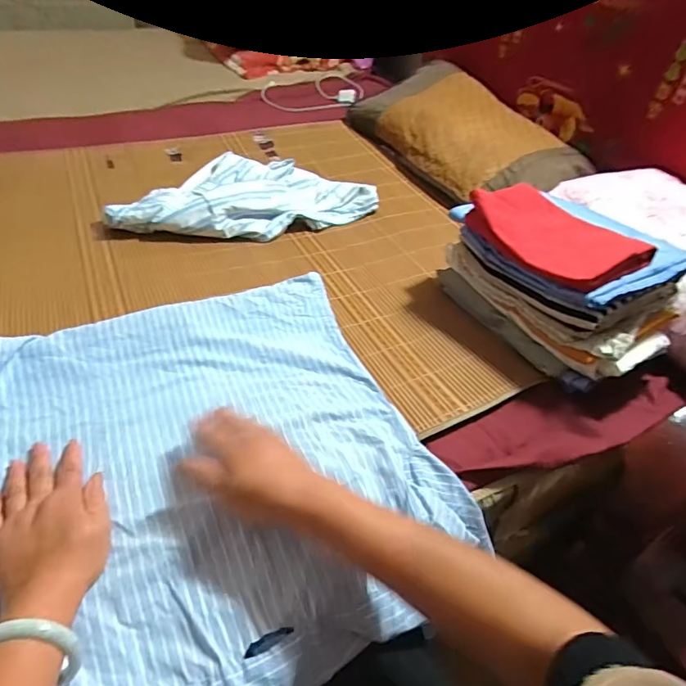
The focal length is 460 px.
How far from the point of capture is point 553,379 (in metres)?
0.618

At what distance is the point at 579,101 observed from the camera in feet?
3.497

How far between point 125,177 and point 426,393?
784 millimetres

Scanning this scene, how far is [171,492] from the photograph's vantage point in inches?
18.53

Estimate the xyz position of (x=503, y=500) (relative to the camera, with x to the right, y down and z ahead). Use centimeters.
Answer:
(19.1, 18.7, 55.1)

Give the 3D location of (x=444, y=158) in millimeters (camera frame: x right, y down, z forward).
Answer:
(223, -407, 1025)

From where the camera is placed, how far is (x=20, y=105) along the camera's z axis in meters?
1.737

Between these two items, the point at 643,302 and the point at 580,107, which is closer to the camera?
the point at 643,302

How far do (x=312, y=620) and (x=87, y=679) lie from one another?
17.8 cm

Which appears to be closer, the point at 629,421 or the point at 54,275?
the point at 629,421

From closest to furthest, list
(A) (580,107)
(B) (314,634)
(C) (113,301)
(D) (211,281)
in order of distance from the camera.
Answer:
(B) (314,634)
(C) (113,301)
(D) (211,281)
(A) (580,107)

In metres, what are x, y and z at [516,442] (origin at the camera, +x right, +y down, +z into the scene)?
(0.211, 0.121, 0.564)

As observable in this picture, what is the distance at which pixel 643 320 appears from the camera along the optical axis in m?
0.623

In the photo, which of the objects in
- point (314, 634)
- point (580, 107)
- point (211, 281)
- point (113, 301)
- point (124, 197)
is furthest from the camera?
point (580, 107)

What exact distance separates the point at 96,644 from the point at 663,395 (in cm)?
73.0

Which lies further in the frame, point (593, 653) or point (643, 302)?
point (643, 302)

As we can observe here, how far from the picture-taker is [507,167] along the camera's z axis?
0.977 meters

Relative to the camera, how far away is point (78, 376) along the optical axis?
1.869 ft

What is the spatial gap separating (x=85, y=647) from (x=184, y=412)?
0.238 metres

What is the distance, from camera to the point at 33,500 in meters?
0.437

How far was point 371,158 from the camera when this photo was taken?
3.784ft

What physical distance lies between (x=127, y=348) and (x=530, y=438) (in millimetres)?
520

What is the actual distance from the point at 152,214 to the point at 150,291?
166 mm
